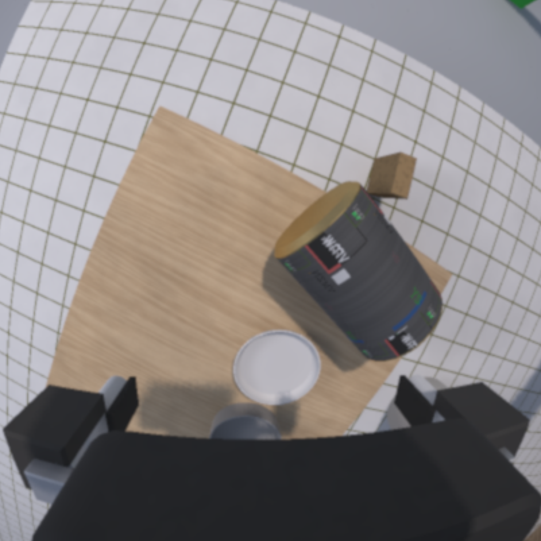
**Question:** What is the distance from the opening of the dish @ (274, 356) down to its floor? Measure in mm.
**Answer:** Approx. 8mm

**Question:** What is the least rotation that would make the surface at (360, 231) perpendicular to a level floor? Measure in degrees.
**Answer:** Approx. 72 deg

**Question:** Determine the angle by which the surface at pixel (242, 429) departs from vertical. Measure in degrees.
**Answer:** Approx. 90 deg

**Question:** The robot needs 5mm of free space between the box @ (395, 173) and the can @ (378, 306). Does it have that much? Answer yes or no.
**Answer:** Yes

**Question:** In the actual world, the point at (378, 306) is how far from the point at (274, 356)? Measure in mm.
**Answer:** Approx. 112mm

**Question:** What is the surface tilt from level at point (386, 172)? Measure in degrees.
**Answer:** Approx. 90 deg

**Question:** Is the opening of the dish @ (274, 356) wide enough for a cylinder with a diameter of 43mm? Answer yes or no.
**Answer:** Yes

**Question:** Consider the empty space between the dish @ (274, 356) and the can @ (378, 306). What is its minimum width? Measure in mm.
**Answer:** Approx. 31mm

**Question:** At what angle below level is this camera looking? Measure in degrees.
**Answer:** Approx. 76 deg

